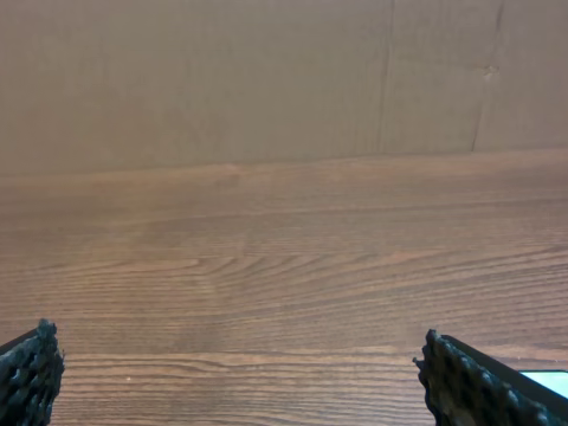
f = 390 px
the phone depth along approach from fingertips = 66 mm.
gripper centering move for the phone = 161 mm to the right and 89 mm down.
